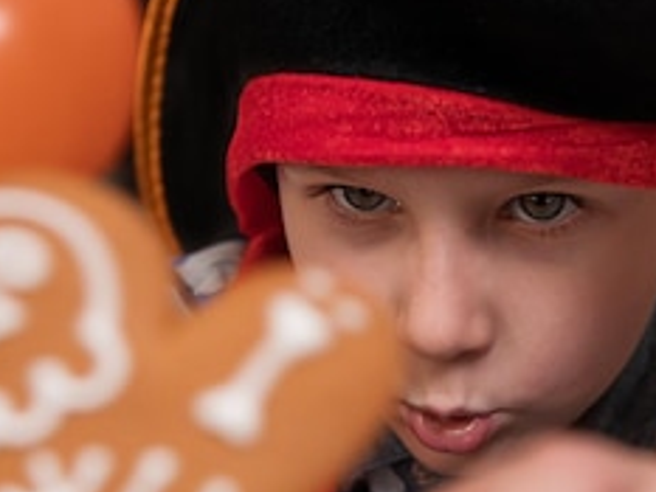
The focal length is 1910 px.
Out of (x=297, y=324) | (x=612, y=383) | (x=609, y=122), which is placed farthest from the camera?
(x=612, y=383)

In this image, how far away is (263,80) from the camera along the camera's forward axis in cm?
65

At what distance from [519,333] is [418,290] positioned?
4 cm

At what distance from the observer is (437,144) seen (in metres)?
0.58

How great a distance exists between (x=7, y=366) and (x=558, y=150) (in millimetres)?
321

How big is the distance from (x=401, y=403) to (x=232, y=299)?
362 mm

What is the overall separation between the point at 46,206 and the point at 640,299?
42cm

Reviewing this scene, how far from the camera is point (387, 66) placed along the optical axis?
0.59 m

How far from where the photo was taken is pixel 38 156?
160cm

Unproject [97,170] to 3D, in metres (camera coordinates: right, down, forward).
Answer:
(-0.21, -0.07, 1.74)

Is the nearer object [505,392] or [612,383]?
[505,392]

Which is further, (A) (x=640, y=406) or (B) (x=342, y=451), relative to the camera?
(A) (x=640, y=406)

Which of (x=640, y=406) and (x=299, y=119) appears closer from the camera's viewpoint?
(x=299, y=119)

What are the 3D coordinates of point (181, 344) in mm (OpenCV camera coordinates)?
(-23, 15, 296)

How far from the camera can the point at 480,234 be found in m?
0.62

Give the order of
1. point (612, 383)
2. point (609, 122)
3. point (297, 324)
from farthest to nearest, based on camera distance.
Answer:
point (612, 383)
point (609, 122)
point (297, 324)

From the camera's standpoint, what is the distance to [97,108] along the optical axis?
1632 millimetres

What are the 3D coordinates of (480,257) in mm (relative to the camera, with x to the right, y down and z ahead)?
(49, 4, 620)

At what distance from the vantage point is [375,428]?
30 centimetres

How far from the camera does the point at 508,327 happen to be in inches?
24.9

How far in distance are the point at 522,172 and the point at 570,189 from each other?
0.03 meters

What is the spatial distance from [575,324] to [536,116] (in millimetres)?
92

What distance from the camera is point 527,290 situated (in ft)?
2.08
